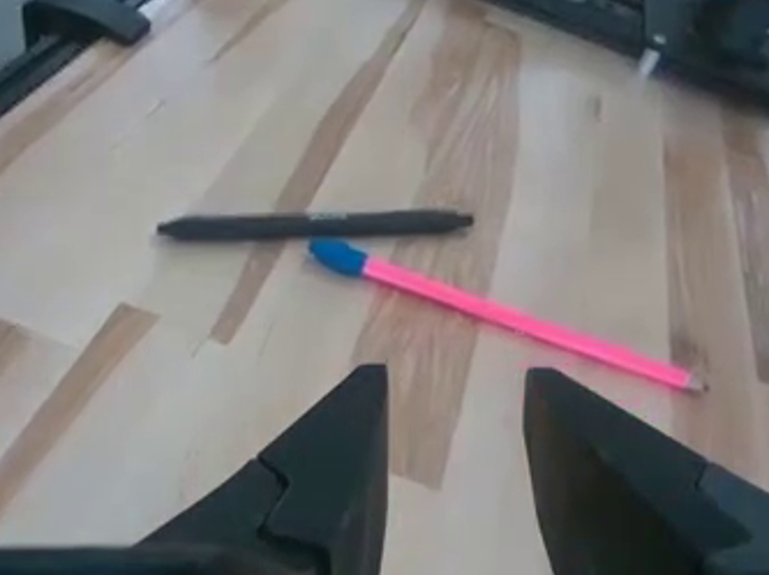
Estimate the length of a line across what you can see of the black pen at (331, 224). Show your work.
True span ≈ 14.4 cm
Edge pixels: (158, 228), (472, 222)
Span in pixels = √((472 - 158)² + (228 - 222)²) = 314 px
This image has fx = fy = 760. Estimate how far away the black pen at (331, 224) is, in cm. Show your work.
Distance = focal length · true span / span in pixels = 760 · 14.4 / 314 = 34.9 cm
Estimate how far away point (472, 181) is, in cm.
39.2
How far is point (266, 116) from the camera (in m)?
0.386
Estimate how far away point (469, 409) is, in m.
0.288
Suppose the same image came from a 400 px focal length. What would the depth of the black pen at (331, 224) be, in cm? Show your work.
Distance = focal length · true span / span in pixels = 400 · 14.4 / 314 = 18.3 cm
